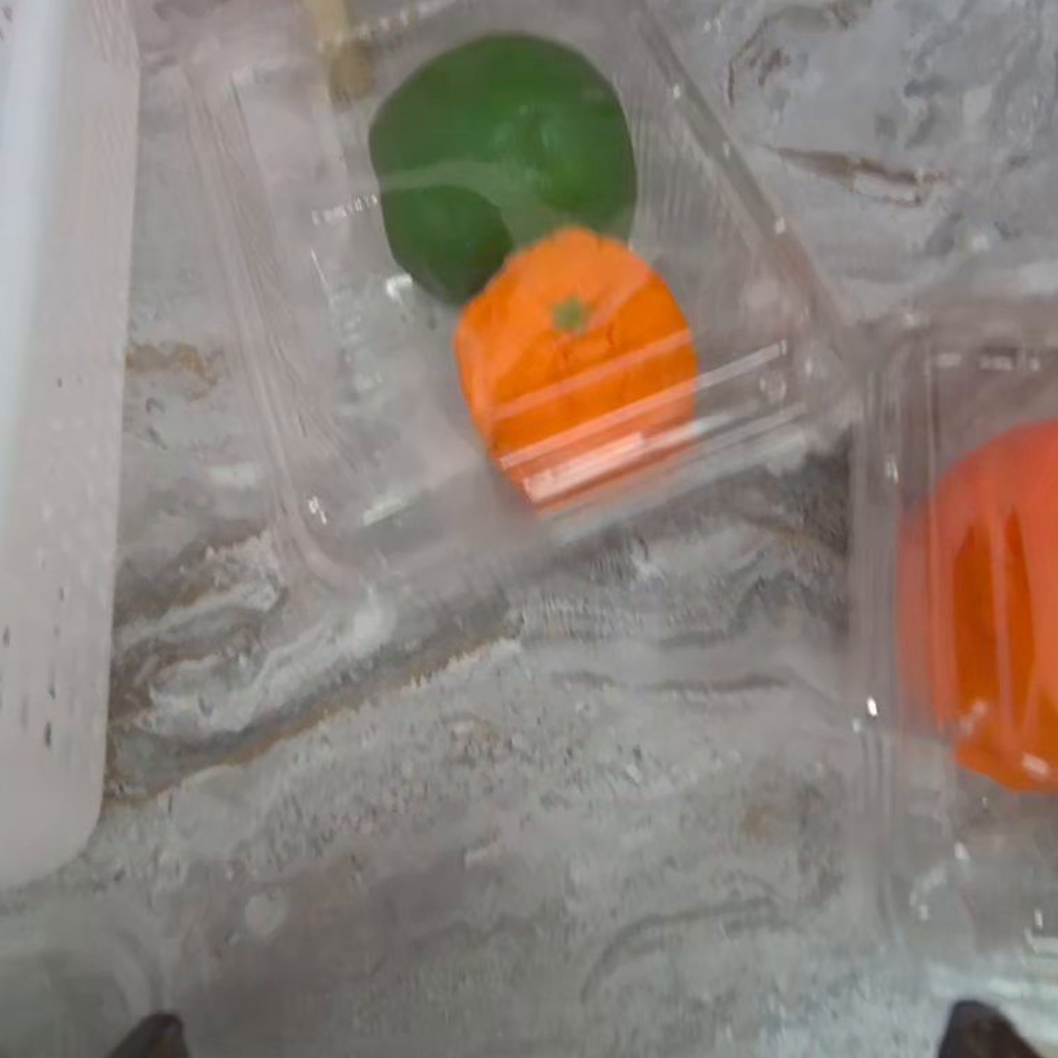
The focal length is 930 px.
> How wide should I open the fingers to get around the stem-marked orange?
2.2 in
> the green fruit how wide
2.7 in
